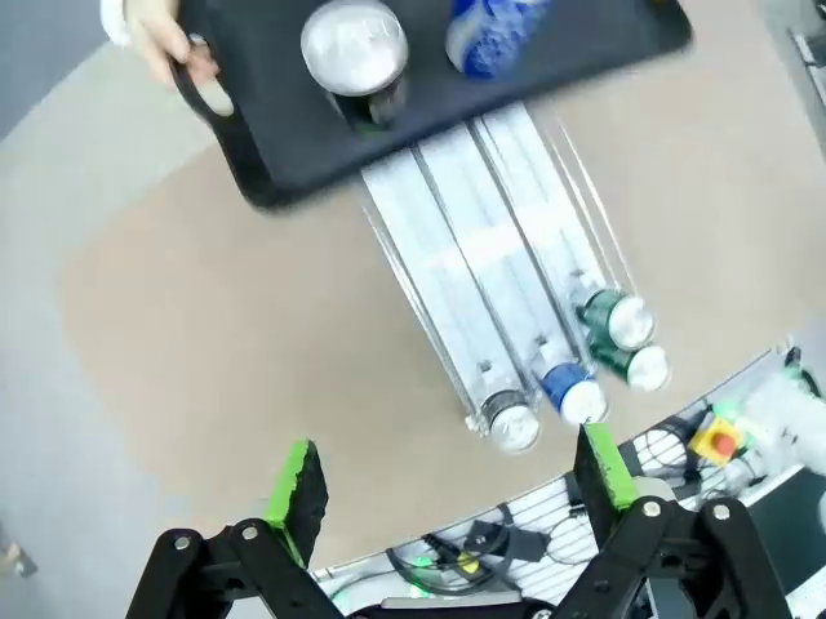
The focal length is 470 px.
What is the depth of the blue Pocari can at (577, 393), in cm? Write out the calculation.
Physical span ≈ 4.7 cm
Edge pixels: (556, 408), (596, 381)
Span in pixels = √((596 - 556)² + (408 - 381)²) = 48 px
Distance from the camera = focal length · physical span / span in pixels = 470 · 4.7 / 48 = 46.0 cm
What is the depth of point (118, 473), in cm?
104.0
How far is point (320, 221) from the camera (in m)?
0.546
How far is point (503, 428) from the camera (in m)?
0.452
